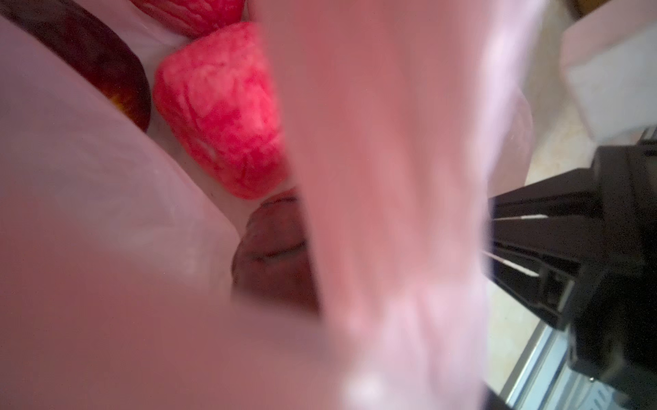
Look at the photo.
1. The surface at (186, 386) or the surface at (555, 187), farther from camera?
The surface at (555, 187).
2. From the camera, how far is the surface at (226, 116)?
3.3 inches.
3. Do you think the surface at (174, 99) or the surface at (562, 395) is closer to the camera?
The surface at (174, 99).
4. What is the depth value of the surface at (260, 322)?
2.6 inches.
